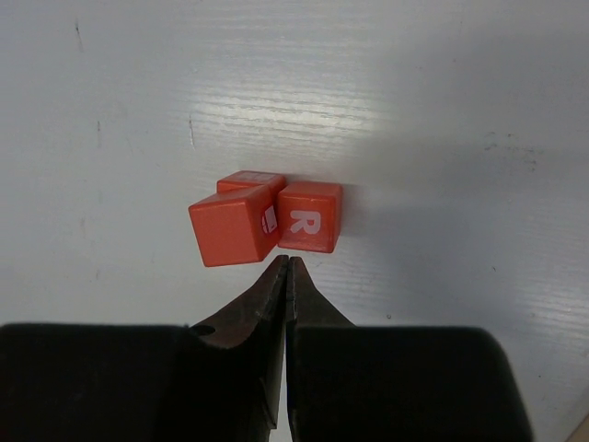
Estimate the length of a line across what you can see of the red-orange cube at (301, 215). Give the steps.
Actual size ≈ 3.1 cm
Edge pixels: (277, 214), (339, 218)
Size in the image = √((339 - 277)² + (218 - 214)²) = 62 px
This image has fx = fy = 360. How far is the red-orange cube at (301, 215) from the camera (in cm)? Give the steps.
Distance = focal length · actual size / size in the image = 360 · 3.1 / 62 = 18.0 cm
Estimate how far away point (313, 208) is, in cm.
17.6
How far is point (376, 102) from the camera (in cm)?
18.4
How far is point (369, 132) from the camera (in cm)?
18.9
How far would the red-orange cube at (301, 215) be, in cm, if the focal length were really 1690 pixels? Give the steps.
Distance = focal length · actual size / size in the image = 1690 · 3.1 / 62 = 84.5 cm
